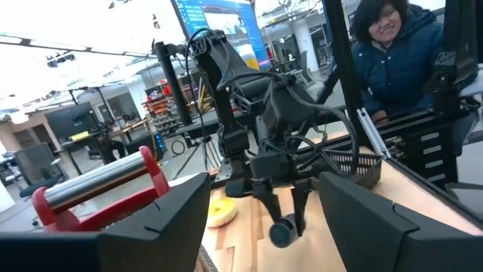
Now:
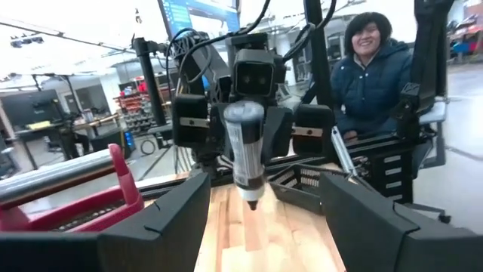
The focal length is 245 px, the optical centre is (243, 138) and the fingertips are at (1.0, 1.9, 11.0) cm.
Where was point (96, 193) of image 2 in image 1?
[133, 194]
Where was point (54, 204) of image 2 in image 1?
[99, 206]
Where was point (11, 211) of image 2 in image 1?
[63, 214]
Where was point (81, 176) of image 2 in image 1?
[118, 178]
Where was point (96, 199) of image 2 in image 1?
[134, 200]
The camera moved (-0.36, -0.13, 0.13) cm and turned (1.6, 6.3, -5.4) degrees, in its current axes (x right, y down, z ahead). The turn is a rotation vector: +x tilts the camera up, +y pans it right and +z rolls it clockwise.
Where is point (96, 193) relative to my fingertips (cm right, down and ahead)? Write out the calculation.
In image 1: (133, 194)
Lens distortion: small
Without the rotation = (133, 194) rotated by (-1.6, -6.3, 5.4) degrees = (92, 192)
Disparity in x = 92 - 96 = -4 px, too small to triangulate
Depth by eye ≈ 27.9 cm
Right of the camera ≈ -17.0 cm
Down from the camera ≈ 6.4 cm
Offset = (right, down, depth) - fingertips = (-17.0, 6.4, 27.9) - (1.0, 1.9, 11.0) = (-18.0, 4.5, 16.9) cm
Between the fingers? no
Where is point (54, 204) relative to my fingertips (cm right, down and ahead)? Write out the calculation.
In image 1: (99, 206)
Lens distortion: small
Without the rotation = (99, 206) rotated by (-1.6, -6.3, 5.4) degrees = (52, 203)
Disparity in x = 52 - 54 = -2 px, too small to triangulate
Depth by eye ≈ 25.8 cm
Right of the camera ≈ -20.2 cm
Down from the camera ≈ 7.1 cm
Offset = (right, down, depth) - fingertips = (-20.2, 7.1, 25.8) - (1.0, 1.9, 11.0) = (-21.2, 5.2, 14.8) cm
Between the fingers? no
